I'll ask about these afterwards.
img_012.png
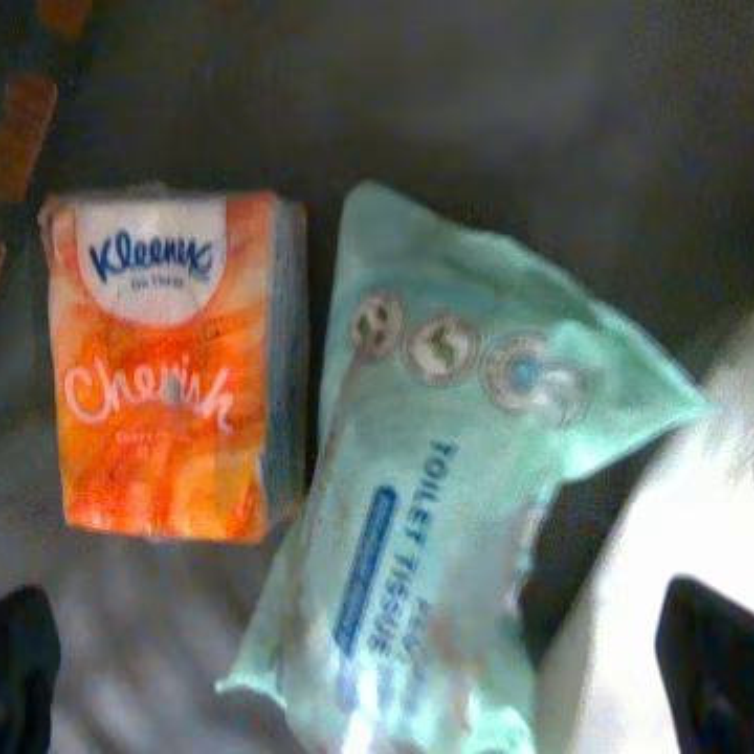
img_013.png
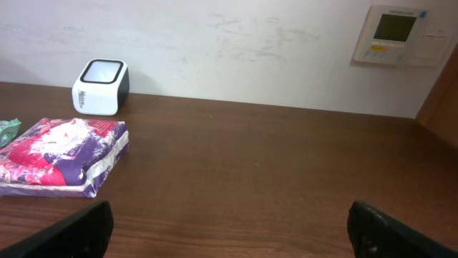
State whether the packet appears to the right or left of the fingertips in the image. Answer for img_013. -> left
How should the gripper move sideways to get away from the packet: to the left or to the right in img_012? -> right
